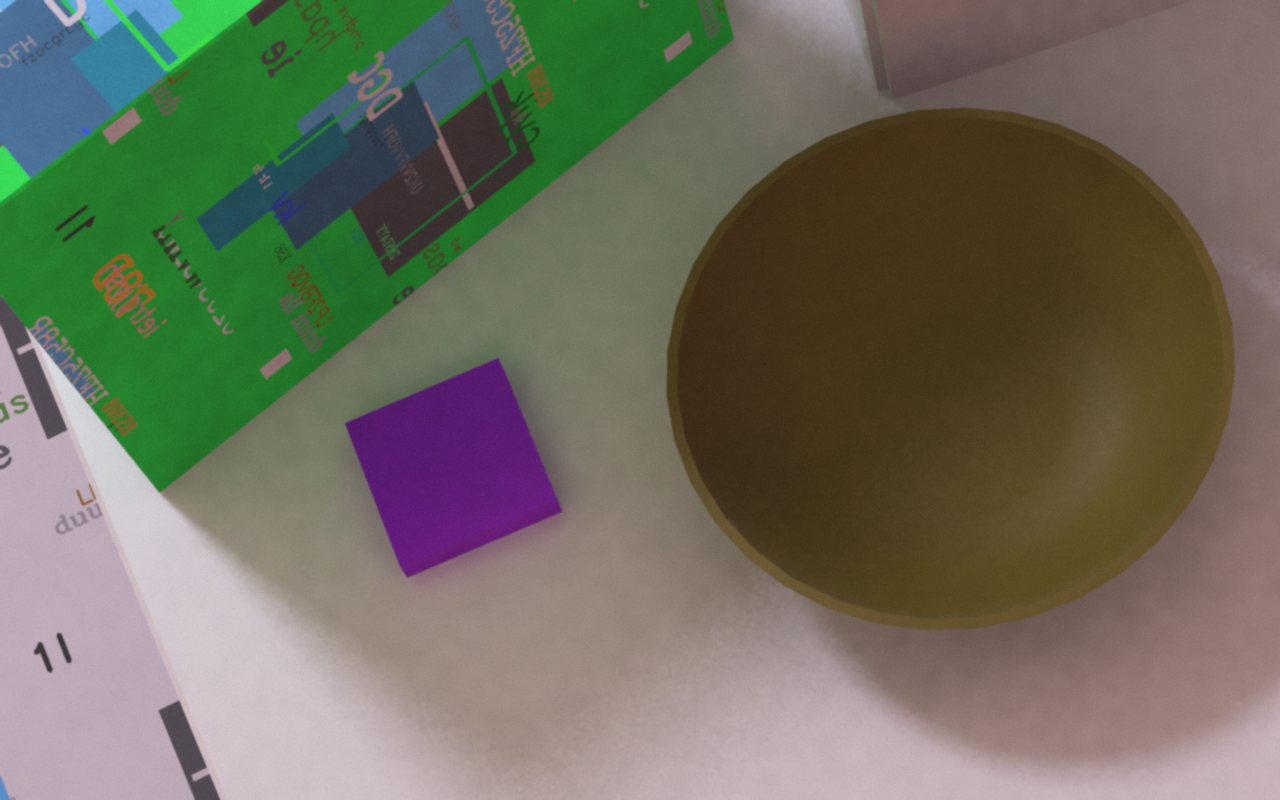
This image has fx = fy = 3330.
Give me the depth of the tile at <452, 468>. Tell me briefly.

934 millimeters or so.

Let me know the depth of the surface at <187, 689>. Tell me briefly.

Roughly 932 millimeters from the viewpoint.

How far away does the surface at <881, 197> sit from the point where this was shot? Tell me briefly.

Roughly 932 millimeters from the viewpoint.

